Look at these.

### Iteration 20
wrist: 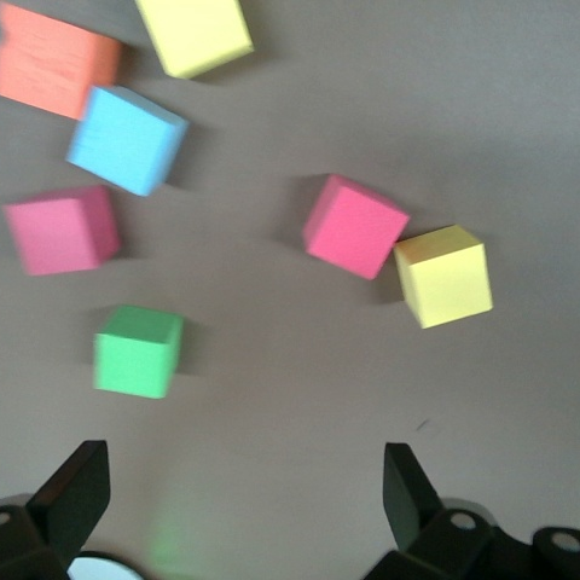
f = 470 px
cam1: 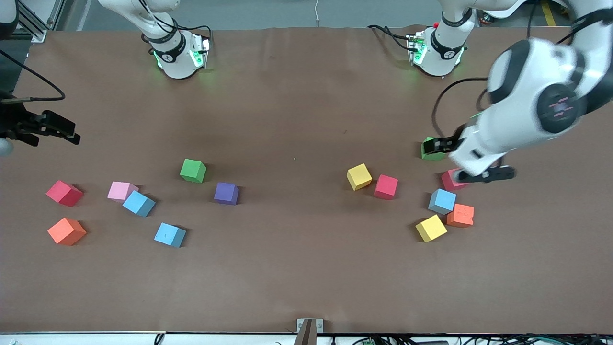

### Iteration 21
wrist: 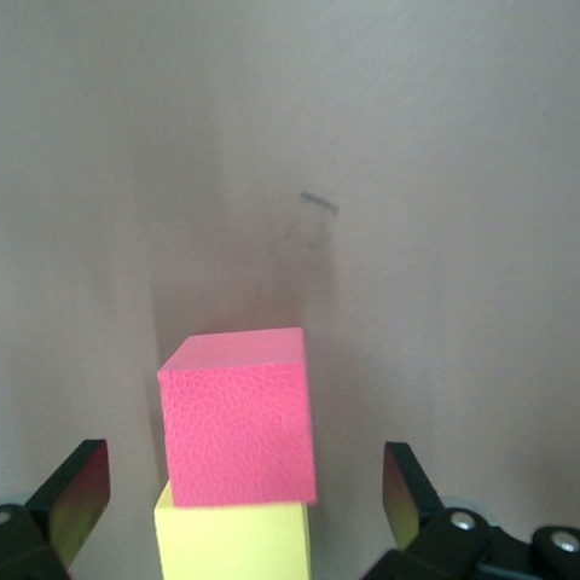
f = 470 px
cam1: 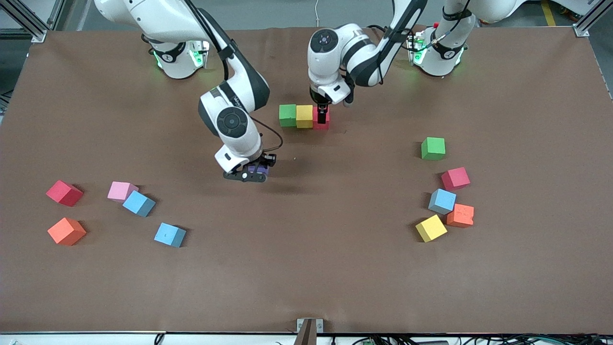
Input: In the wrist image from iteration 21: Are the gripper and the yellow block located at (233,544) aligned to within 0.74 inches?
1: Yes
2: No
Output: 2
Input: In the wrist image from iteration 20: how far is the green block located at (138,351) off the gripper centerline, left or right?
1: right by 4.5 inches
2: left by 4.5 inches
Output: 2
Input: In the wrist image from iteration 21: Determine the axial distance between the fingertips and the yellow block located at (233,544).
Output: 0.9 inches.
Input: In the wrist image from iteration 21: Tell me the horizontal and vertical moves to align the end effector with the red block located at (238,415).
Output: Left by 0.2 inches and up by 0.6 inches.
